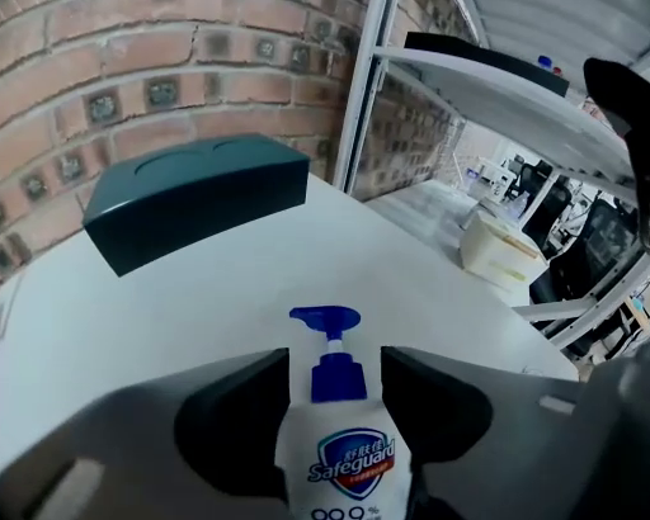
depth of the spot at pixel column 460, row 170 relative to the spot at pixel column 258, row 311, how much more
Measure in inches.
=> 29.9
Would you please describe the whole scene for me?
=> A gripper with black fingers is around a white Safeguard bottle with a blue pump top, in front of a white surface. A dark green box-like object sits on the surface near a brick-patterned wall. To the right there is a white shelf frame, with a cluttered area and black chairs in the background.
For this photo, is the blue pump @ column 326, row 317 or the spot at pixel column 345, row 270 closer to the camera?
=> blue pump @ column 326, row 317
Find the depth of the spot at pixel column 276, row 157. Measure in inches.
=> 7.8
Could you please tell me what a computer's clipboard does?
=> It temporarily holds copied or cut content so that it can be pasted elsewhere.
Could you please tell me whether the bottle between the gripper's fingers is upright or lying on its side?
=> It is upright.
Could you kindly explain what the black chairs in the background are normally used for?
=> They are normally used for sitting on, such as while working at a desk.
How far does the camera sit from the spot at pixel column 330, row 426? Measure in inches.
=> 3.8
